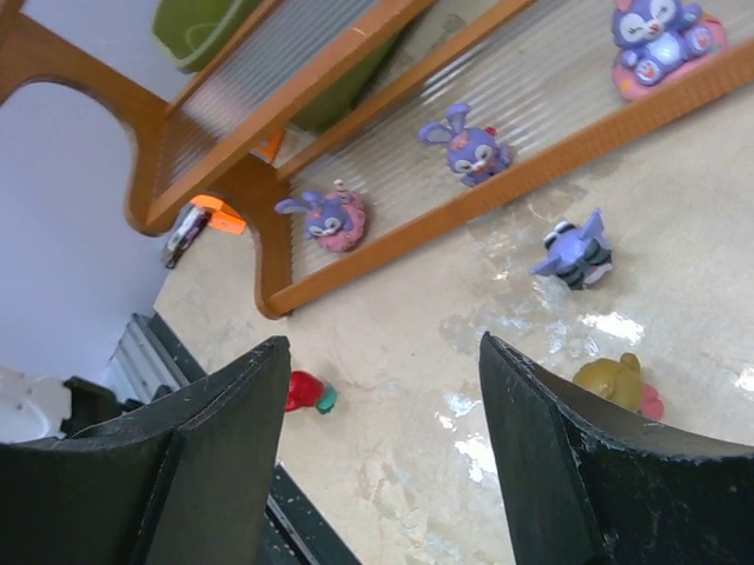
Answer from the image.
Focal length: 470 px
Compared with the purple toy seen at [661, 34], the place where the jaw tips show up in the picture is lower.
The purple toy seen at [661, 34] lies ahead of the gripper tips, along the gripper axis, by 0.21 meters.
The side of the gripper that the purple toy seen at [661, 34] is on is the right.
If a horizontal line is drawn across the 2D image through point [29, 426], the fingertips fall above it.
